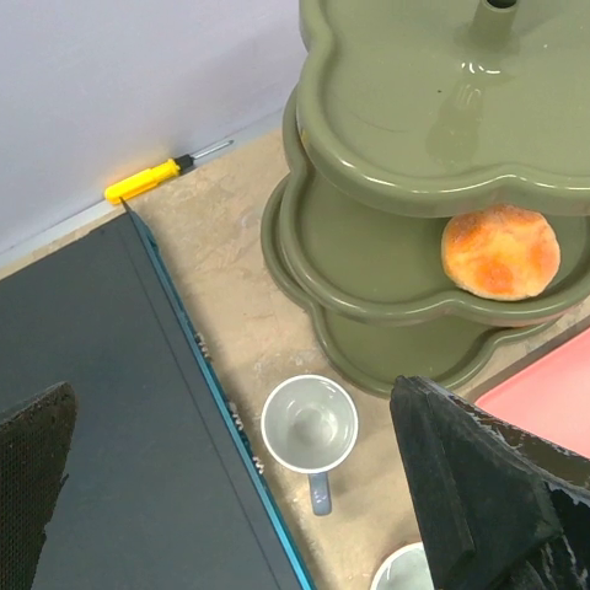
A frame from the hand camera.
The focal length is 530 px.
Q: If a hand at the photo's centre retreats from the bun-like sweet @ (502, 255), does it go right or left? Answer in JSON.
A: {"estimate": "left"}
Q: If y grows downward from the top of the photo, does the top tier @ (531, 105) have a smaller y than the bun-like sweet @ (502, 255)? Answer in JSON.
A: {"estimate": "yes"}
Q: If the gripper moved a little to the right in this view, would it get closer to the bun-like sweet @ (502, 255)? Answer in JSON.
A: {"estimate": "yes"}
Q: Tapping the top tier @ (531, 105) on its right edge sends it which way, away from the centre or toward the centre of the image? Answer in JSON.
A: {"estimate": "toward the centre"}
